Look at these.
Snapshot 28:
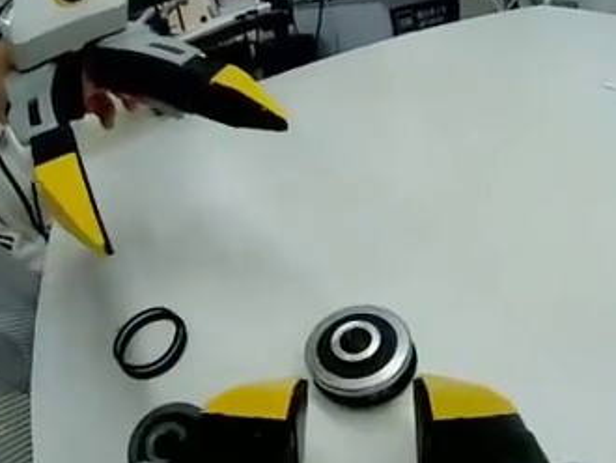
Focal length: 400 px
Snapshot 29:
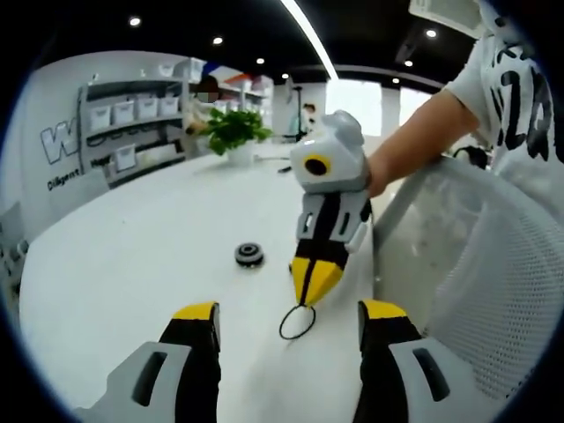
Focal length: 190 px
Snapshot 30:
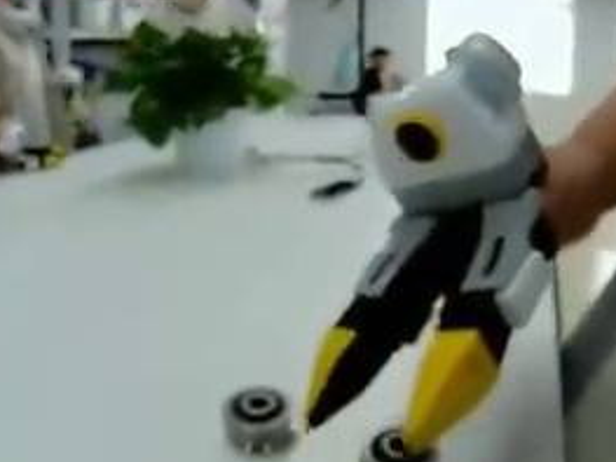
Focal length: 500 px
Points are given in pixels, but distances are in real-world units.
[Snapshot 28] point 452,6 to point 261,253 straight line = 2135 mm
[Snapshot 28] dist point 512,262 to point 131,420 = 202 mm
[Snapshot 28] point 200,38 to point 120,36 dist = 511 mm
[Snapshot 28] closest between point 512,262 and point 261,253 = point 512,262
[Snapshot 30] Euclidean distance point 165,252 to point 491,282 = 429 mm
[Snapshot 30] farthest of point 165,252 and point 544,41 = point 544,41
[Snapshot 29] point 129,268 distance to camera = 227 mm
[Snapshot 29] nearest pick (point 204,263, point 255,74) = point 204,263
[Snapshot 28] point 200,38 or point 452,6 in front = point 200,38
